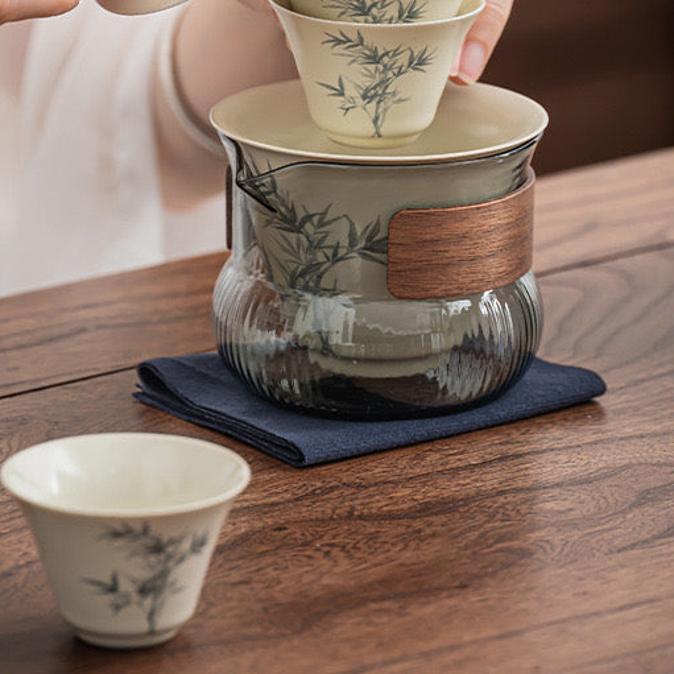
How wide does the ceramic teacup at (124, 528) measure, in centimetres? 5.2 cm, roughly.
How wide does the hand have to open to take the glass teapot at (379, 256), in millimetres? The glass teapot at (379, 256): about 93 mm.
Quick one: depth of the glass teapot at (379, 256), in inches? I'd estimate 25.5 in.
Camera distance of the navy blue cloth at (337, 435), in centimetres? I'd say 65.2 cm.
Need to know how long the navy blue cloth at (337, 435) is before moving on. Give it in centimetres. It's 13.9 cm long.
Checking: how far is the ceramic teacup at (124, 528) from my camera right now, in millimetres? The ceramic teacup at (124, 528) sits about 530 mm away.
